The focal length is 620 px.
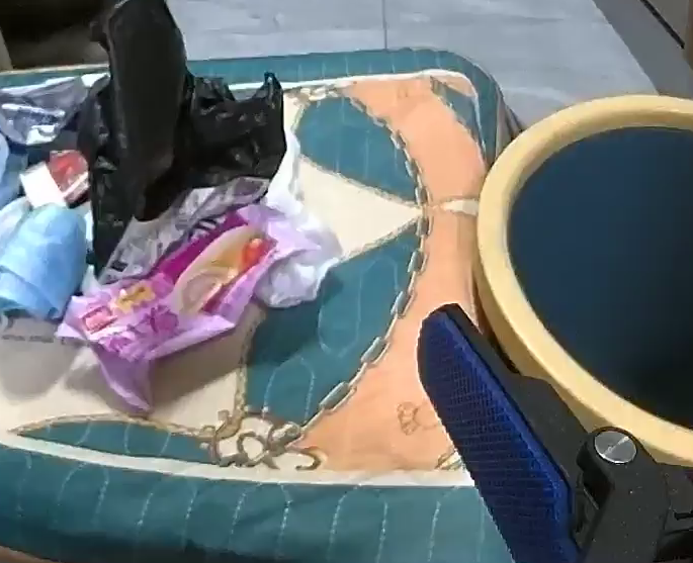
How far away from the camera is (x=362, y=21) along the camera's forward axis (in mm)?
1093

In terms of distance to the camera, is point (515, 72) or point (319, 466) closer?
point (319, 466)

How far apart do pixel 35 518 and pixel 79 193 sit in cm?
17.9

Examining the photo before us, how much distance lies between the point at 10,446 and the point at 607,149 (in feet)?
1.21

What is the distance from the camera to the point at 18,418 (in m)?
0.26

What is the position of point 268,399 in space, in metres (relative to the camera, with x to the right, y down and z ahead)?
(-0.032, 0.052, 0.268)

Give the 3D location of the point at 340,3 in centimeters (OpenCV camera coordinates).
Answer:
(0.5, -54.7, 116.3)

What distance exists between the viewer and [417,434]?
252 millimetres

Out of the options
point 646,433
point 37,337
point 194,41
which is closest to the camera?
point 646,433

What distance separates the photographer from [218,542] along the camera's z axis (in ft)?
0.73

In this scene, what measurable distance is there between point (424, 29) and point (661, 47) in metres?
0.43

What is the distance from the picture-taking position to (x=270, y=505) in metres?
0.23

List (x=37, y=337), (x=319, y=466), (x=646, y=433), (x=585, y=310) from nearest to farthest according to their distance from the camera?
1. (x=646, y=433)
2. (x=319, y=466)
3. (x=37, y=337)
4. (x=585, y=310)

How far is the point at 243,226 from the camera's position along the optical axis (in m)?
0.28

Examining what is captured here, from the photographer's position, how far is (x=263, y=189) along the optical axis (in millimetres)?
282

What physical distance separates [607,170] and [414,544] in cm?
26.3

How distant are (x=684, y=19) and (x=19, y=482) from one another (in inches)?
34.74

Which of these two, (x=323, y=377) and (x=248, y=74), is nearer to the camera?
(x=323, y=377)

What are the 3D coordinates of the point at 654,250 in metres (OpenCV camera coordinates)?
(0.225, -0.010, 0.415)

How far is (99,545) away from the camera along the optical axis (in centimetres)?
22.6

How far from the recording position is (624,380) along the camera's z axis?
1.569 feet

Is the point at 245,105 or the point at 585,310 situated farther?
the point at 585,310

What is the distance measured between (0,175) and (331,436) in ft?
0.78
